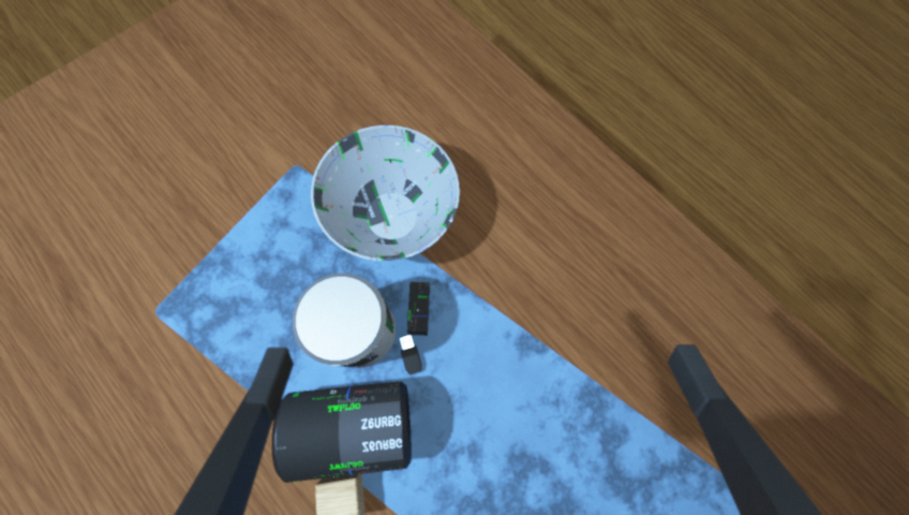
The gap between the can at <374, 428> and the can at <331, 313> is 17 millimetres.
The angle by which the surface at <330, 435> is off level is 1 degree.
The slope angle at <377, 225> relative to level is 1 degree.
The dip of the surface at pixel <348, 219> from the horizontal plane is 57 degrees.
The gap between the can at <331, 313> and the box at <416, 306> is 13 millimetres.
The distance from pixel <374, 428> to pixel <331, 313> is 102 millimetres.
